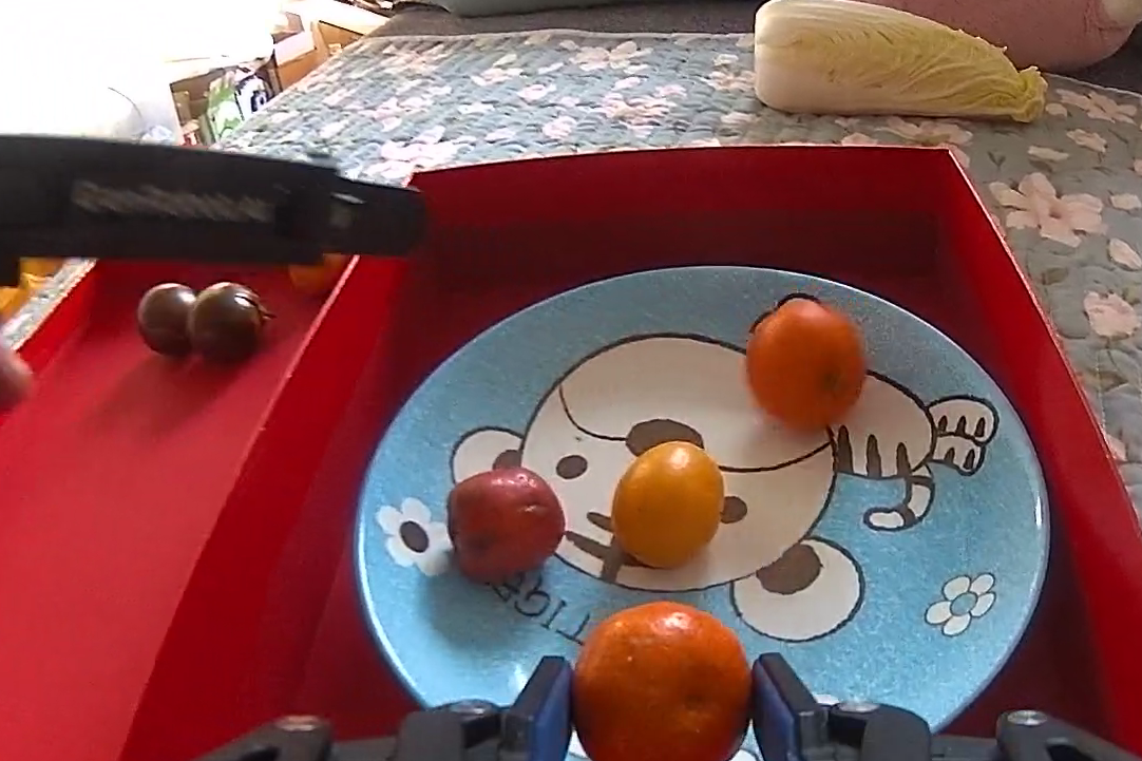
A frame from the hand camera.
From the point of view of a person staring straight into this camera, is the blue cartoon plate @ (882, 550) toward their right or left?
Left
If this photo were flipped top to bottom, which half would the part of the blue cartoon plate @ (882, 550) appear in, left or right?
Right
